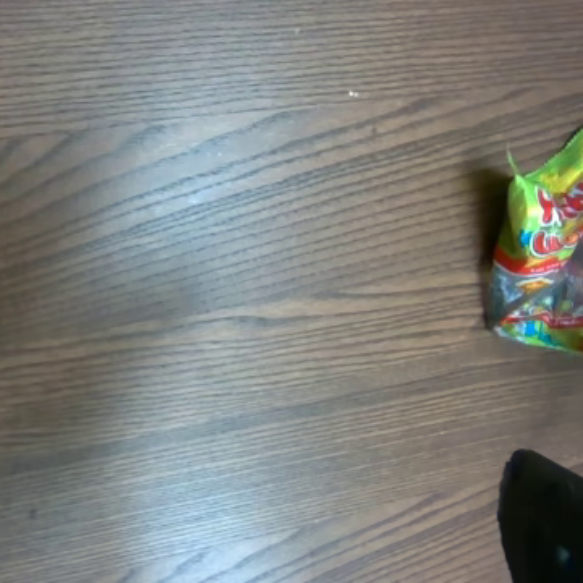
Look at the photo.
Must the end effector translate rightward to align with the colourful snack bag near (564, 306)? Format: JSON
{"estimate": true}
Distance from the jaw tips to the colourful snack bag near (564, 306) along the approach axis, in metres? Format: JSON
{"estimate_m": 0.264}
